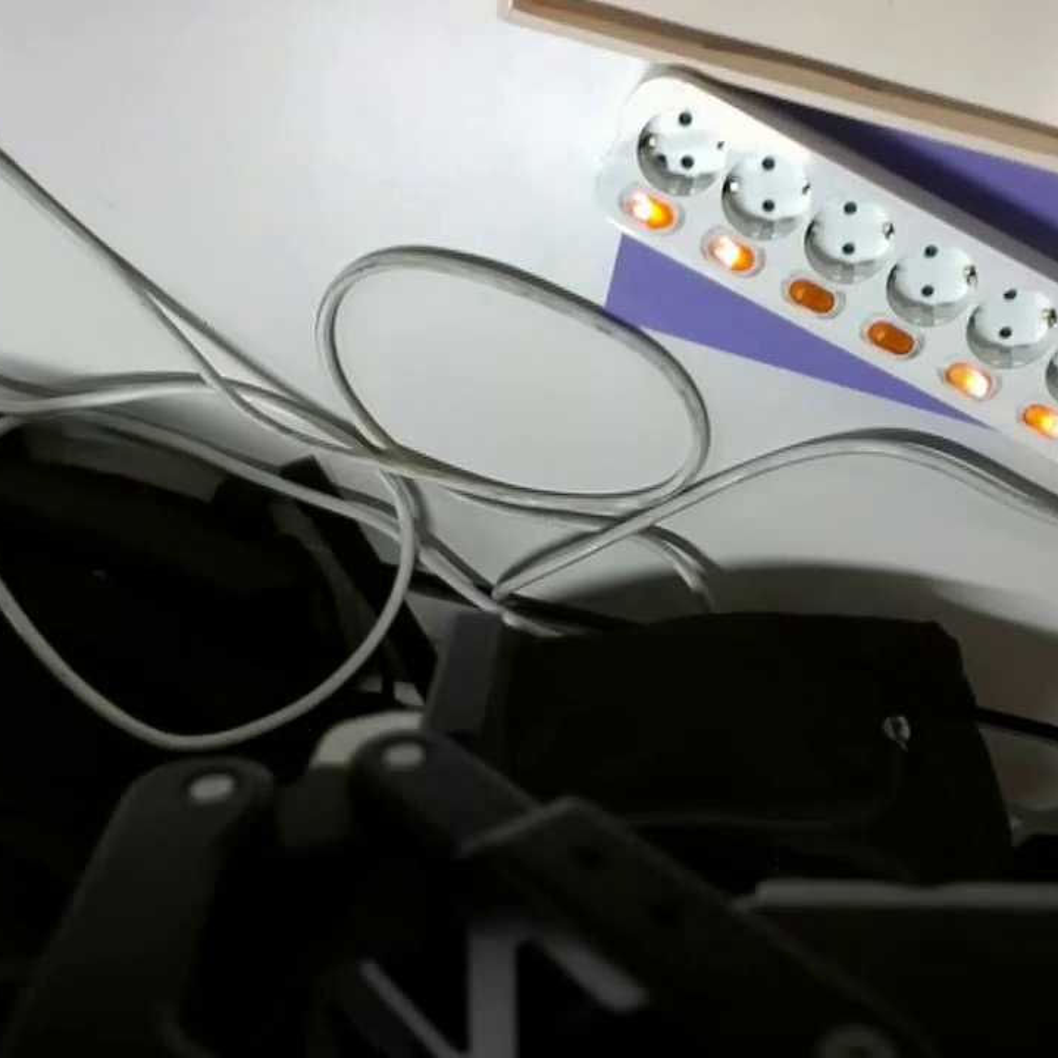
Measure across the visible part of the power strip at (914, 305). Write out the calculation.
Actual size ~ 7.5 cm
Edge pixels: (881, 366), (964, 215)
Apparent size = sqrt((964 - 881)**2 + (366 - 215)**2) = 172 px
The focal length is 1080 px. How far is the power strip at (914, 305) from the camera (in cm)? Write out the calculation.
Distance = focal length * actual size / apparent size = 1080 * 7.5 / 172 = 47.1 cm
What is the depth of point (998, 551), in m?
0.600
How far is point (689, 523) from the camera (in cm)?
62.8
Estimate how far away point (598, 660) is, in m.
0.598
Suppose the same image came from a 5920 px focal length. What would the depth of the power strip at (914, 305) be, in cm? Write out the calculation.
Distance = focal length * actual size / apparent size = 5920 * 7.5 / 172 = 258.1 cm
